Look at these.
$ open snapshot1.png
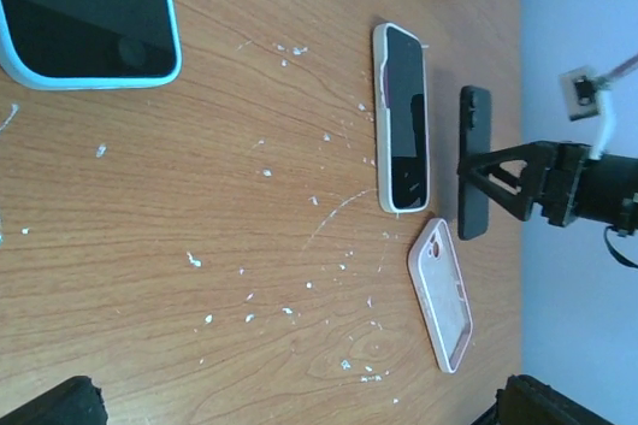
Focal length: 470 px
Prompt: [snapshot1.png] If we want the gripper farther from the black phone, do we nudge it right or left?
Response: left

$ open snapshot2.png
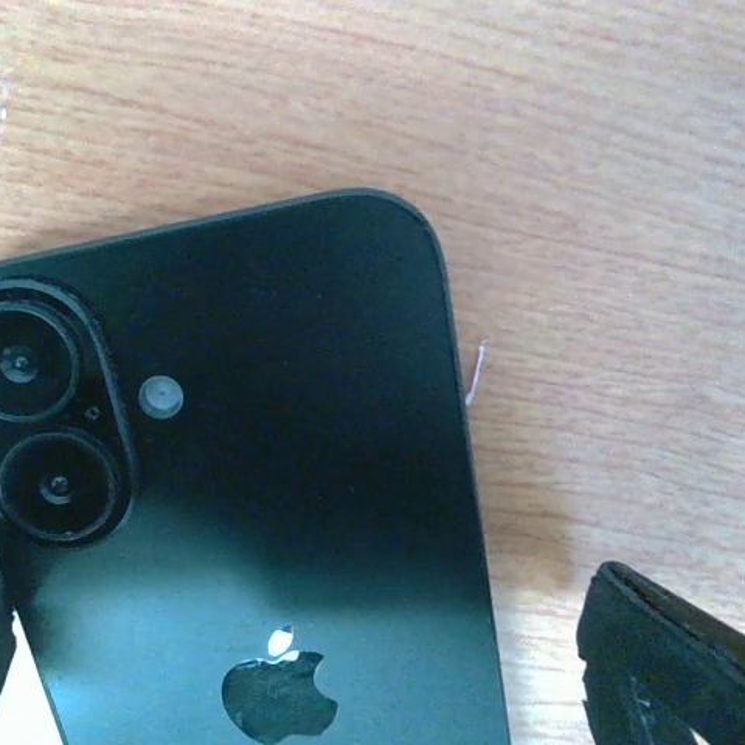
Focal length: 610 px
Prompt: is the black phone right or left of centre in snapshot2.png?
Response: left

